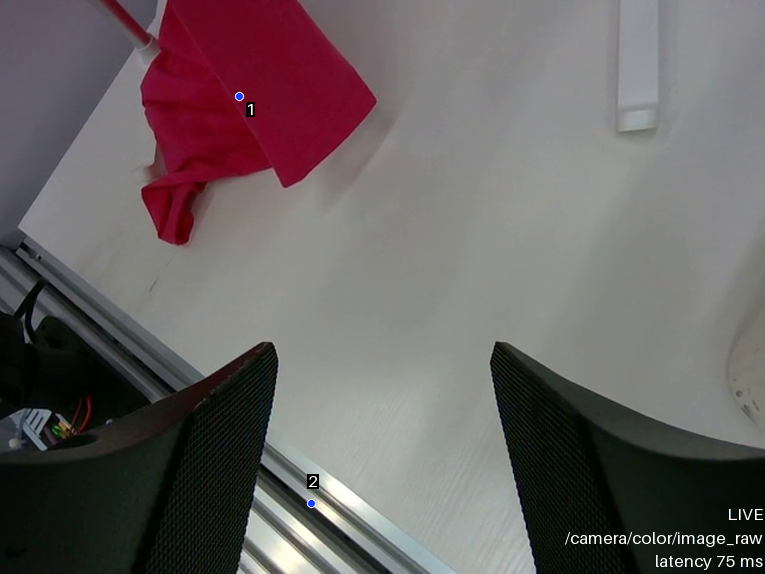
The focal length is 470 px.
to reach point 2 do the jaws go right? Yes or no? no
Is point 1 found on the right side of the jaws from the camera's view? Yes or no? no
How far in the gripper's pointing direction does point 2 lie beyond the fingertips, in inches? 1.3 in
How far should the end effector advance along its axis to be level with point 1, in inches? 10.5 in
